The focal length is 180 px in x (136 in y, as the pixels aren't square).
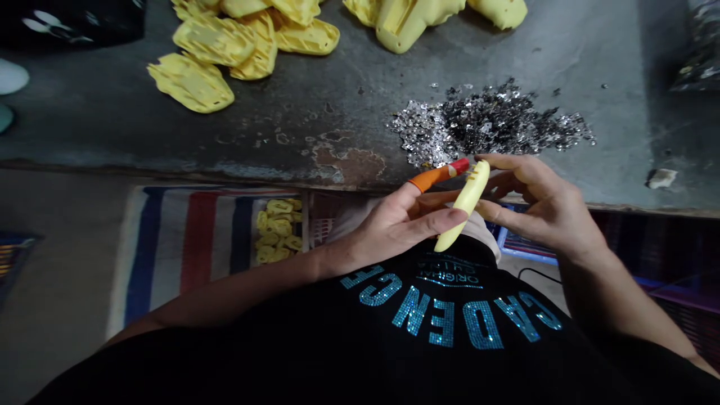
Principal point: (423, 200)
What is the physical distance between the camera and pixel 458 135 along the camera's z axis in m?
0.244

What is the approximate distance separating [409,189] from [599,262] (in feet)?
0.602

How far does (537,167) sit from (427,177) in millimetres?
92

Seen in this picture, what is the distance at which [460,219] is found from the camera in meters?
0.134

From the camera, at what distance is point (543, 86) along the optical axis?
27.6 centimetres

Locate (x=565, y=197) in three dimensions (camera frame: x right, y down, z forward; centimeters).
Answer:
(11.1, -0.3, 14.2)

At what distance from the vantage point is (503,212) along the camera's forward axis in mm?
163

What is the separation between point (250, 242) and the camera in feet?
2.842

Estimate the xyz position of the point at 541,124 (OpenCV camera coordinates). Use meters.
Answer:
(0.172, -0.146, 0.263)

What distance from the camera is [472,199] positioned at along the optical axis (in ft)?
0.497

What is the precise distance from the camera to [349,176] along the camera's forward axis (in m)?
0.242

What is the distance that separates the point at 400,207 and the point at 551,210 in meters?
0.124

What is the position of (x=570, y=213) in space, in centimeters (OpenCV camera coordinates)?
(11.7, 1.3, 14.3)

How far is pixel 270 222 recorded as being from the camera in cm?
87.1

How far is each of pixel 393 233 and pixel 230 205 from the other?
100.4 centimetres

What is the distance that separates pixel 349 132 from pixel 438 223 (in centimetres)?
21.4

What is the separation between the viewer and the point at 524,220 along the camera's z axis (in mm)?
156
